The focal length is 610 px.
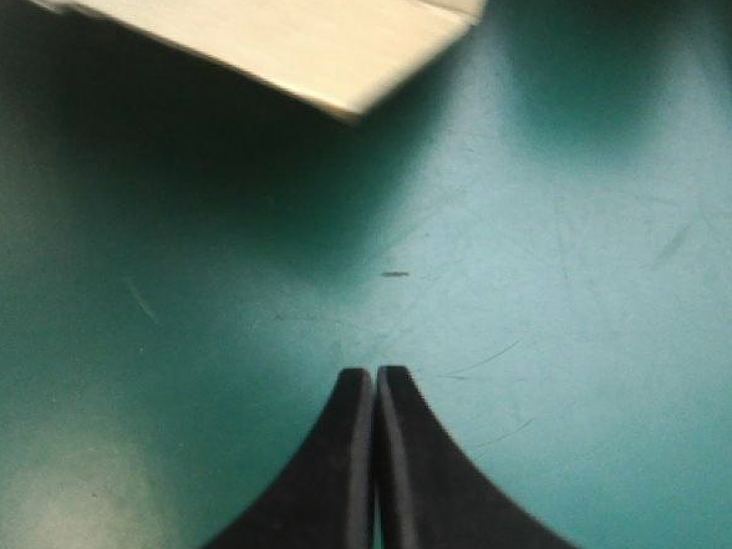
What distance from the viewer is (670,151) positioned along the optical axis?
22.1 centimetres

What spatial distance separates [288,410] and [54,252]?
0.097 metres

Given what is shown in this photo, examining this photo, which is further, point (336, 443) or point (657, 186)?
point (657, 186)

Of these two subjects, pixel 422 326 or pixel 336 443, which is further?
pixel 422 326

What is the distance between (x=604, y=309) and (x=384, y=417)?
0.456ft

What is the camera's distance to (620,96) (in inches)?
8.86

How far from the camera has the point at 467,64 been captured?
0.745ft

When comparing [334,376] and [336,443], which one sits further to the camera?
[334,376]

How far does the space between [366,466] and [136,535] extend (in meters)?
0.143

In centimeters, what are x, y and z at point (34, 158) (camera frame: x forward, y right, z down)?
(21.9, -11.7, -4.1)

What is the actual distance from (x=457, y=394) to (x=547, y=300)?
4.5 cm

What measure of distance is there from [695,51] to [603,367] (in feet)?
0.408

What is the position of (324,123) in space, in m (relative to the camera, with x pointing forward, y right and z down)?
(0.223, -0.015, -0.055)

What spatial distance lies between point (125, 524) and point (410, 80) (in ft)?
0.585

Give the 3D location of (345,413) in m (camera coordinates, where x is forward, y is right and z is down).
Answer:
(0.098, -0.003, 0.022)

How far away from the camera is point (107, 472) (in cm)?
20.1

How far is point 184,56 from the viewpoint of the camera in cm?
22.6

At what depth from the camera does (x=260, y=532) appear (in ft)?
0.226

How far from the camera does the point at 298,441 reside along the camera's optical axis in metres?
0.203

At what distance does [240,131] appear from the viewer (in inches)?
8.72

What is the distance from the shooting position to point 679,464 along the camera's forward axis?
20.2cm
